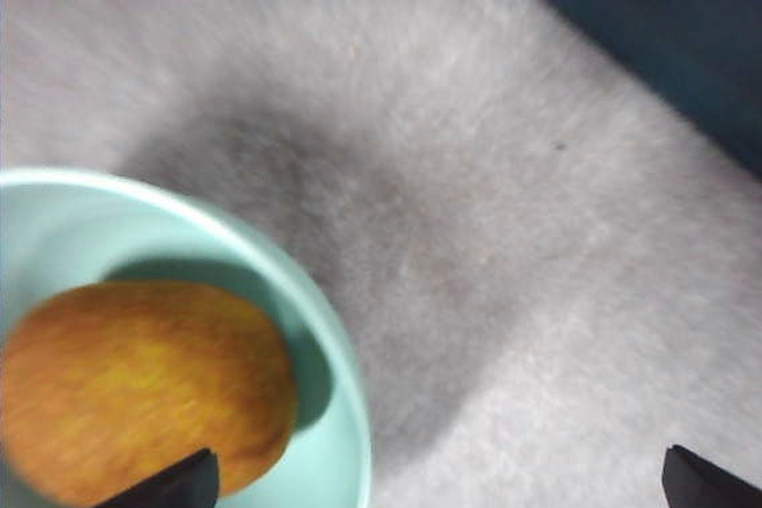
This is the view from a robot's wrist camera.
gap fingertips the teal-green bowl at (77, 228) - 0.110 m
